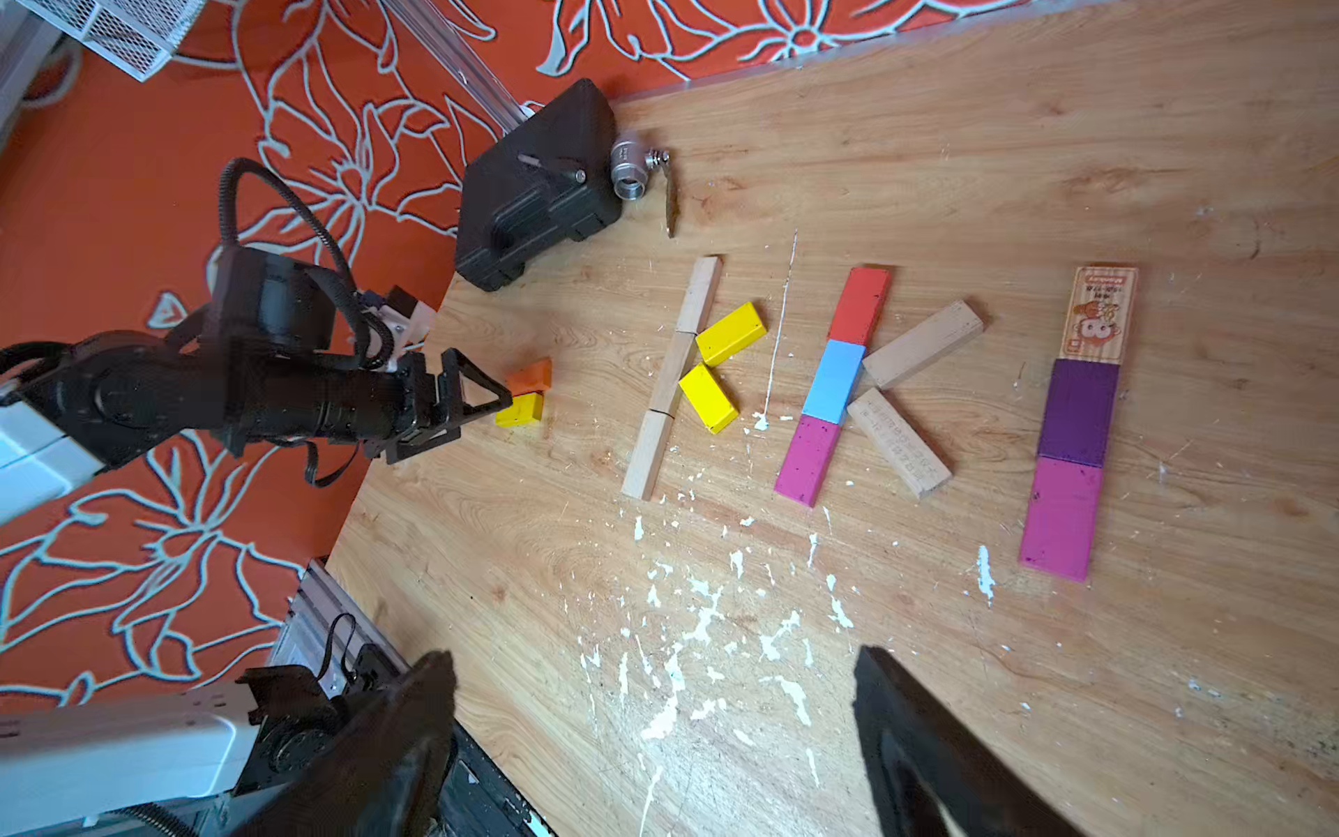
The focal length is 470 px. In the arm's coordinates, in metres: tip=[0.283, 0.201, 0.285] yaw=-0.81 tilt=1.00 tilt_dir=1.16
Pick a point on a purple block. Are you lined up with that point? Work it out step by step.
Purple block: pixel (1081, 399)
Going straight down, the gripper lands at: (875, 649)
Offset right in the image ≈ 0.139 m
Offset up in the image ≈ 0.129 m
Image right, in the arm's axes = (cos(yaw), sin(yaw)) = (cos(-0.81), sin(-0.81)) = (0.689, -0.724)
Image up, in the arm's axes = (-sin(yaw), cos(yaw)) = (0.724, 0.689)
Move = offset right × image right + offset up × image up = 0.139 × (0.689, -0.724) + 0.129 × (0.724, 0.689) = (0.189, -0.012) m
Goal = tip + move = (0.283, 0.201) + (0.189, -0.012) = (0.472, 0.189) m
Distance to move = √(0.189² + (-0.012)²) = 0.189 m
Lined up (within 0.02 m)? 0.189 ≥ 0.02, so no
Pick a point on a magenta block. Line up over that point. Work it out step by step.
Magenta block: pixel (1067, 486)
Going straight down, the gripper lands at: (875, 649)
Offset right in the image ≈ 0.119 m
Offset up in the image ≈ 0.081 m
Image right, in the arm's axes = (cos(yaw), sin(yaw)) = (cos(-0.81), sin(-0.81)) = (0.689, -0.724)
Image up, in the arm's axes = (-sin(yaw), cos(yaw)) = (0.724, 0.689)
Move = offset right × image right + offset up × image up = 0.119 × (0.689, -0.724) + 0.081 × (0.724, 0.689) = (0.141, -0.030) m
Goal = tip + move = (0.283, 0.201) + (0.141, -0.030) = (0.424, 0.171) m
Distance to move = √(0.141² + (-0.030)²) = 0.144 m
Lined up already (within 0.02 m)? 0.144 ≥ 0.02, so no
